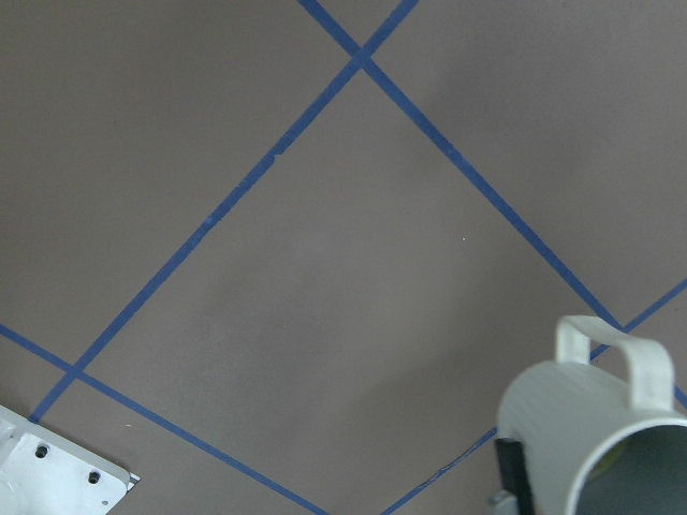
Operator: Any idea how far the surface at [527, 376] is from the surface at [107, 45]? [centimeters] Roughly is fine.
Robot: 38 cm.
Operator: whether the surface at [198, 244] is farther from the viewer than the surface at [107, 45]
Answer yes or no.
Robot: Yes.
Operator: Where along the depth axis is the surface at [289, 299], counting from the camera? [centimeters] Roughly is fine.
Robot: 47 cm.
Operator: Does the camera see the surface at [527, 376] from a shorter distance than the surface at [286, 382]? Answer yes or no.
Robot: Yes.
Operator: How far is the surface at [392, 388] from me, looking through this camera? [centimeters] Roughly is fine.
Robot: 53 cm.
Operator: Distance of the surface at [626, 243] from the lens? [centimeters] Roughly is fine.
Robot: 48 cm.
